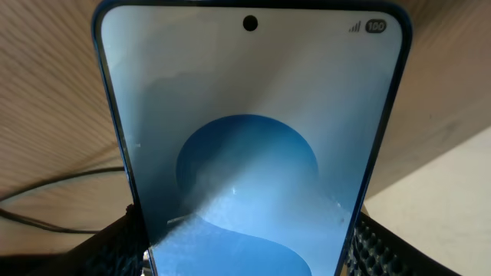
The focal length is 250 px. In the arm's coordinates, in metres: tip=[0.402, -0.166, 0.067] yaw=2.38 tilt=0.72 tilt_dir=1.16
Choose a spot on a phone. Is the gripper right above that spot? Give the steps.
Phone: at (251, 84)
Spot straight below the gripper: (244, 226)
Gap right in the image ≈ 0.009 m
Gap up in the image ≈ 0.049 m
Image right, in the arm's axes = (cos(yaw), sin(yaw)) = (cos(2.38), sin(2.38)) = (-0.724, 0.690)
Image up, in the arm's axes = (-sin(yaw), cos(yaw)) = (-0.690, -0.724)
Move = gap right * image right + gap up * image up = 0.009 * (-0.724, 0.690) + 0.049 * (-0.690, -0.724) = (-0.040, -0.029) m
Target = tip + move = (0.402, -0.166) + (-0.040, -0.029) = (0.362, -0.195) m
Length of the move = sqrt((-0.040)^2 + (-0.029)^2) = 0.049 m
Lined up (within 0.02 m)? 0.049 >= 0.02, so no
